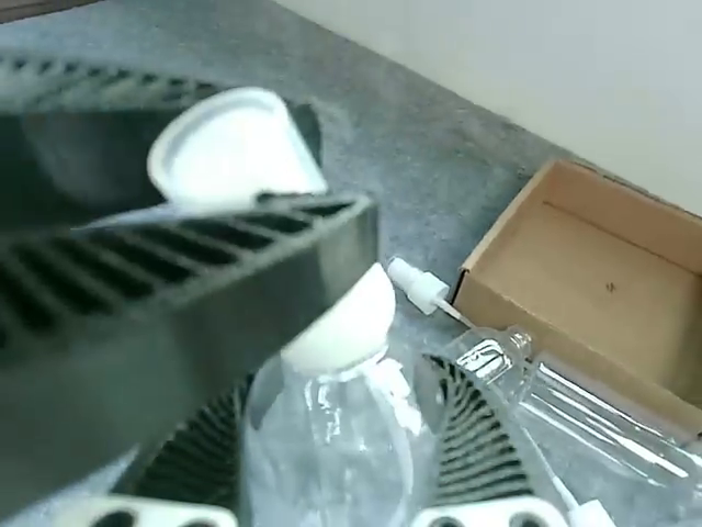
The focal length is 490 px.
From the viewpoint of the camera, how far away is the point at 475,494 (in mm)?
80

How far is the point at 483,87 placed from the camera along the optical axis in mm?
495

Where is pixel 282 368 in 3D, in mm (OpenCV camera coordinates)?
(-17, 22, 104)

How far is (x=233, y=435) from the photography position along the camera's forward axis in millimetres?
93

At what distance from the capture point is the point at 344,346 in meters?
0.09

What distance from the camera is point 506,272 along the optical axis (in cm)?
35.0

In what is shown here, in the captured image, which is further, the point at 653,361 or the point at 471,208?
the point at 471,208

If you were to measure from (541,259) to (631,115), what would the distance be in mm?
165

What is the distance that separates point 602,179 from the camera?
367 mm

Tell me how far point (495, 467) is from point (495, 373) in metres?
0.19

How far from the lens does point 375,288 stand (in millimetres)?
88

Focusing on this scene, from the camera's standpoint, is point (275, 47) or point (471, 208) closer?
point (471, 208)

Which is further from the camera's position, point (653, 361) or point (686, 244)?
point (686, 244)

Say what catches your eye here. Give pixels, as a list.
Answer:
- clear bottle (324, 456)

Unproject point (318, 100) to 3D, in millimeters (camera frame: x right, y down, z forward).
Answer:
(-43, -157, 477)

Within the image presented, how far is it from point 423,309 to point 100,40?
1.494ft

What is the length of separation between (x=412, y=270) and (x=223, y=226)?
0.27 metres

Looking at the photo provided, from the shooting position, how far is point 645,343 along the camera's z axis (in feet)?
1.05
